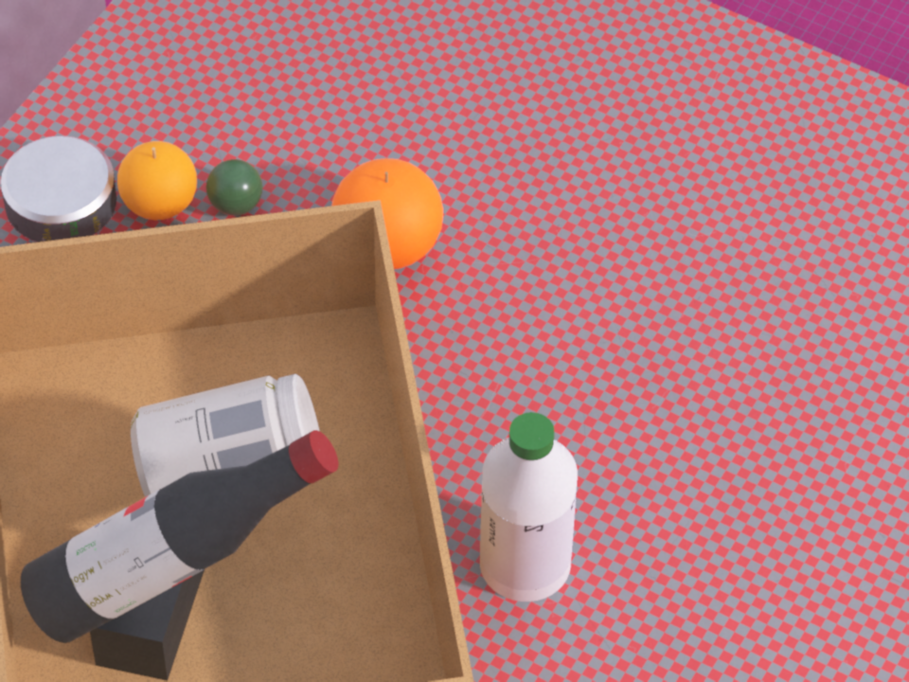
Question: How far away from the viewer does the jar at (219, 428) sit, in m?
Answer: I'd say 2.06 metres.

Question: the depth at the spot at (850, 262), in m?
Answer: I'd estimate 2.31 metres.

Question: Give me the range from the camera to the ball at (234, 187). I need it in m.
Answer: Approximately 2.30 metres.

